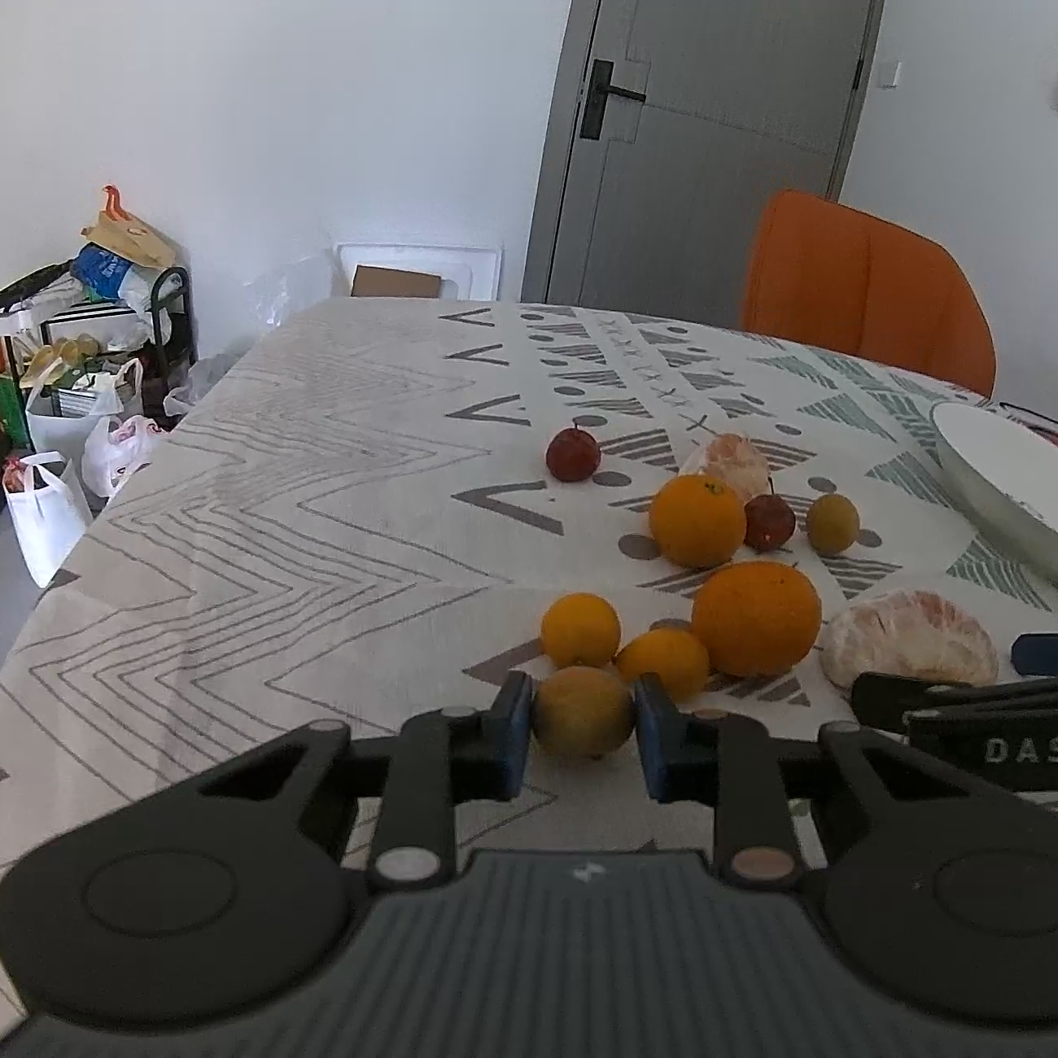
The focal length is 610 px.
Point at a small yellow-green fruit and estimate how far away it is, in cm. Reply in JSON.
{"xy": [583, 710], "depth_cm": 13.5}
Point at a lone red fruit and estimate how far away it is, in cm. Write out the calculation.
Pixel: (570, 454)
Endpoints: (552, 477), (593, 436)
Size in the image = √((593 - 552)² + (477 - 436)²) = 58 px
Actual size ≈ 2.6 cm
Distance from the camera = focal length × actual size / size in the image = 610 × 2.6 / 58 = 27.3 cm
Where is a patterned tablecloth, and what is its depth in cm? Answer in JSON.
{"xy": [284, 522], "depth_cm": 21.8}
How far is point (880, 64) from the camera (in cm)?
118.1
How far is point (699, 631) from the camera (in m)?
0.19
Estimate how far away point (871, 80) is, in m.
1.24
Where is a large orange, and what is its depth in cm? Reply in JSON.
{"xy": [756, 617], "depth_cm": 18.4}
